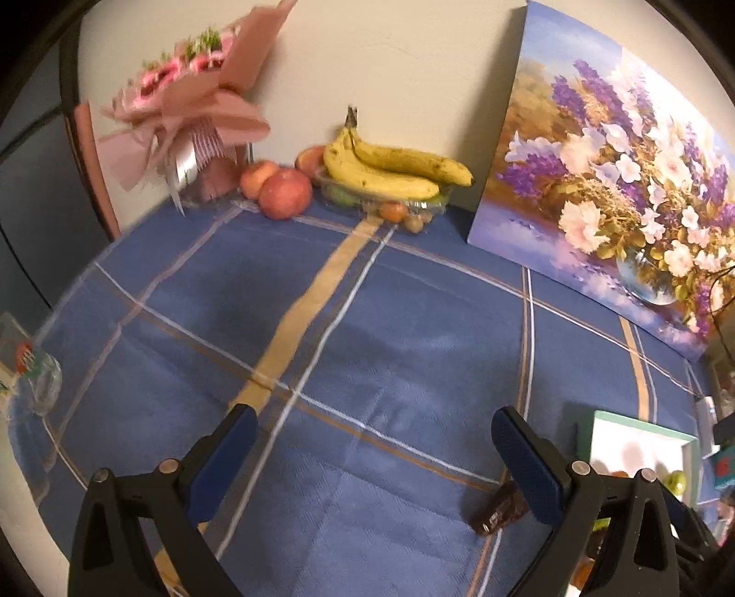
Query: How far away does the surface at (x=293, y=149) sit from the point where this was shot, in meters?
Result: 0.439
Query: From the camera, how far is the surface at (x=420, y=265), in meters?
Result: 0.332
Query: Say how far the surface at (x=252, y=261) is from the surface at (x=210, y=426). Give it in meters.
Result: 0.197
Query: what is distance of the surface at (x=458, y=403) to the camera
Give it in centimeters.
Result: 23.3
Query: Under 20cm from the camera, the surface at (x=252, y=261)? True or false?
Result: false
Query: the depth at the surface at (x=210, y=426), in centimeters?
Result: 19.6
